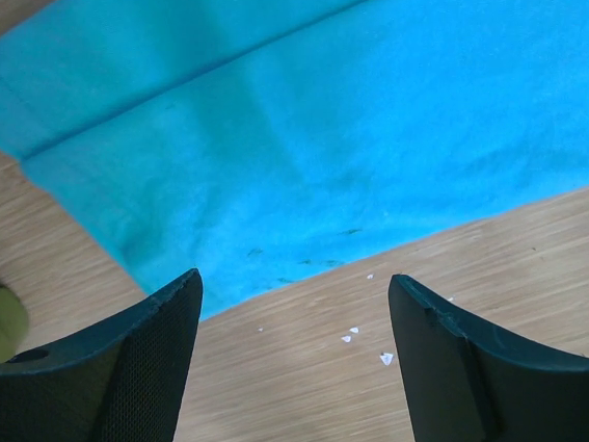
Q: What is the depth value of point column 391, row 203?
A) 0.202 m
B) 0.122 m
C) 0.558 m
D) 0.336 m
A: A
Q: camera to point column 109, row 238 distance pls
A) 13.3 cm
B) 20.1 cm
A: B
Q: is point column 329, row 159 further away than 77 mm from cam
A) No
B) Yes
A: B
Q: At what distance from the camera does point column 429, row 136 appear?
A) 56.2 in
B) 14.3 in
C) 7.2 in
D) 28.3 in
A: C
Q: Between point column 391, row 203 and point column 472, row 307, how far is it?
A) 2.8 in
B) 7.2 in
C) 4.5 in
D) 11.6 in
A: C
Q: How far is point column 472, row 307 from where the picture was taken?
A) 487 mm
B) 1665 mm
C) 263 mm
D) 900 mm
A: C
